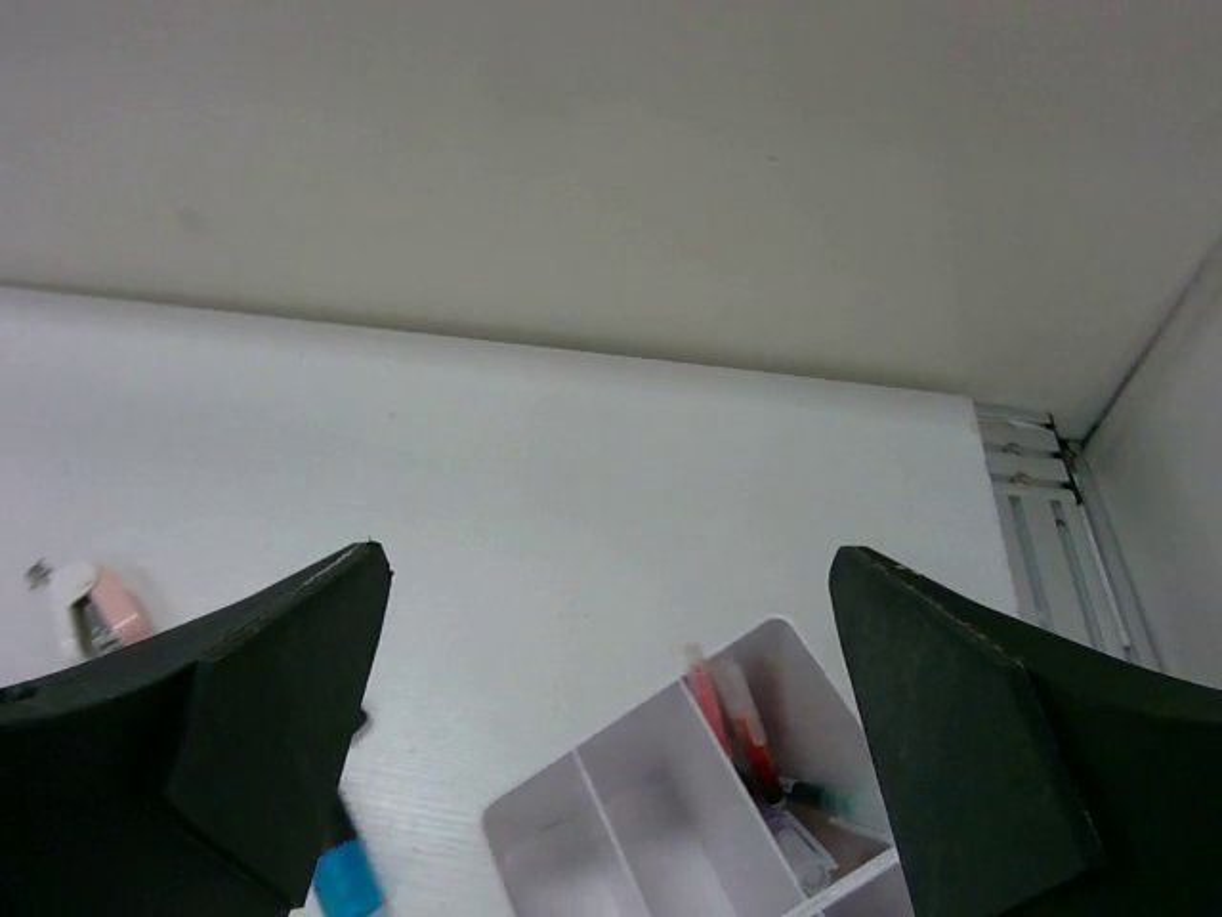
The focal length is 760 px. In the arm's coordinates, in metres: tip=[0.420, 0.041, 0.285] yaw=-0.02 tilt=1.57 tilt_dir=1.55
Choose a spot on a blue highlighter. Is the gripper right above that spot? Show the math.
Blue highlighter: at (346, 887)
Where the gripper would land: (594, 847)
Offset right in the image ≈ -0.116 m
Offset up in the image ≈ -0.008 m
Image right, in the arm's axes = (cos(yaw), sin(yaw)) = (cos(-0.02), sin(-0.02)) = (1.000, -0.020)
Image up, in the arm's axes = (-sin(yaw), cos(yaw)) = (0.020, 1.000)
Move = offset right * image right + offset up * image up = -0.116 * (1.000, -0.020) + (-0.008) * (0.020, 1.000) = (-0.116, -0.006) m
New position = tip + move = (0.420, 0.041) + (-0.116, -0.006) = (0.304, 0.035) m
Distance to move = sqrt((-0.116)^2 + (-0.006)^2) = 0.116 m
Lined up (within 0.02 m)? 0.116 >= 0.02, so no
